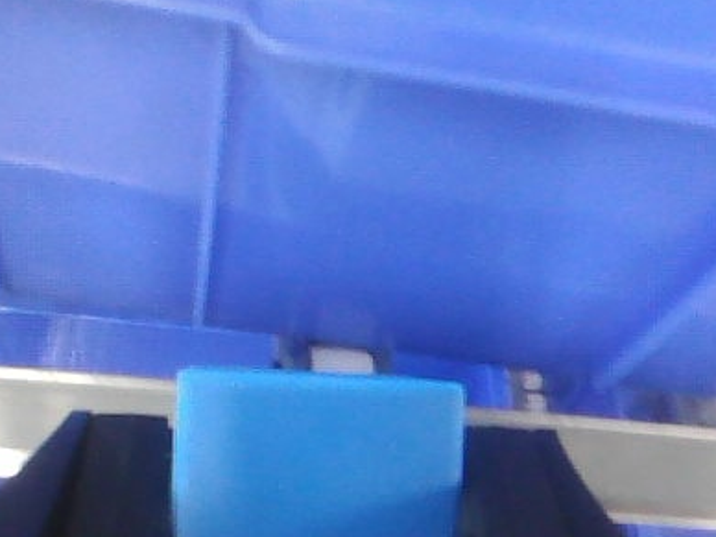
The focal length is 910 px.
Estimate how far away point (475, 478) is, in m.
0.102
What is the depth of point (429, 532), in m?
0.103
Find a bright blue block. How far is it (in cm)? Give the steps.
Location: (318, 480)
Edges: (176, 521), (452, 528)
Span in pixels = sqrt((452 - 176)**2 + (528 - 521)**2) = 276 px
Actual span ~ 3.1 cm
Distance from the camera = focal length * actual span / span in pixels = 910 * 3.1 / 276 = 10.2 cm
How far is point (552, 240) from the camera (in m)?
0.245
